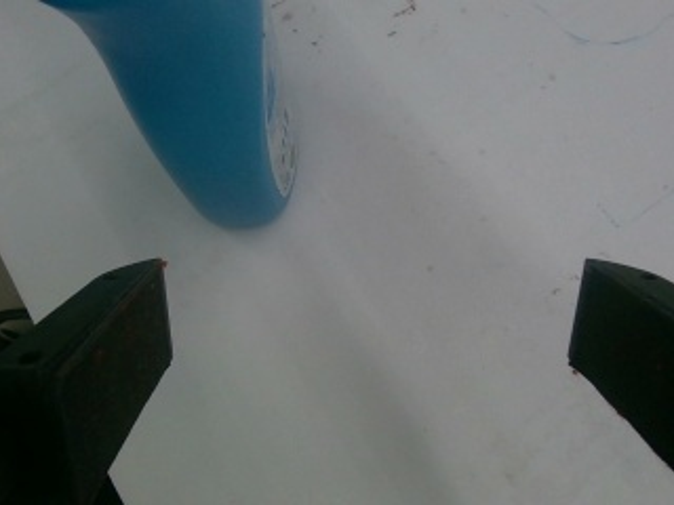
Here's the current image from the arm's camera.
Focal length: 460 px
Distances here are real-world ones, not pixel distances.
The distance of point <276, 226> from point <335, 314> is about 7.3 centimetres.
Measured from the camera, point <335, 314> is 30.2 centimetres away.
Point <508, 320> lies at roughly 29.8 centimetres from the camera.
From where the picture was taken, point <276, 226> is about 31.6 centimetres away.
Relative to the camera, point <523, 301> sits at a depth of 30.1 centimetres.
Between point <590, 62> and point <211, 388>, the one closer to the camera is point <211, 388>.
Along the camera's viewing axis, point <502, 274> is 30.6 centimetres out.
